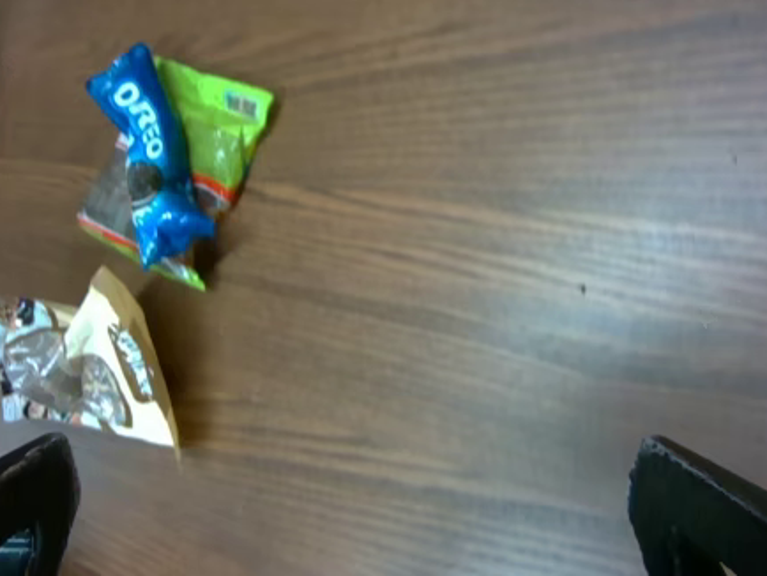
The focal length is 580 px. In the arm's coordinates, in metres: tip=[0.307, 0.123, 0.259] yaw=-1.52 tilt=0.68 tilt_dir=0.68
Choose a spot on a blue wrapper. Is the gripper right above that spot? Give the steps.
Blue wrapper: at (172, 223)
Going straight down, the gripper lands at: (550, 357)
Error right in the picture ~ -0.237 m
Error up in the picture ~ 0.087 m
Picture right, in the arm's axes = (cos(yaw), sin(yaw)) = (cos(-1.52), sin(-1.52)) = (0.051, -0.999)
Picture up, in the arm's axes = (-sin(yaw), cos(yaw)) = (0.999, 0.051)
Move = error right * picture right + error up * picture up = -0.237 * (0.051, -0.999) + 0.087 * (0.999, 0.051) = (0.075, 0.241) m
Target = tip + move = (0.307, 0.123) + (0.075, 0.241) = (0.382, 0.364) m
Distance to move = sqrt(0.075**2 + 0.241**2) = 0.252 m
Lined up (within 0.02 m)? 0.252 >= 0.02, so no
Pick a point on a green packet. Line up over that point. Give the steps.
Green packet: at (220, 105)
Going straight down, the gripper lands at: (550, 357)
Error right in the picture ~ -0.242 m
Error up in the picture ~ 0.190 m
Picture right, in the arm's axes = (cos(yaw), sin(yaw)) = (cos(-1.52), sin(-1.52)) = (0.051, -0.999)
Picture up, in the arm's axes = (-sin(yaw), cos(yaw)) = (0.999, 0.051)
Move = error right * picture right + error up * picture up = -0.242 * (0.051, -0.999) + 0.190 * (0.999, 0.051) = (0.177, 0.251) m
Target = tip + move = (0.307, 0.123) + (0.177, 0.251) = (0.484, 0.374) m
Distance to move = sqrt(0.177**2 + 0.251**2) = 0.307 m
Lined up to begin with (within 0.02 m)? 0.307 >= 0.02, so no
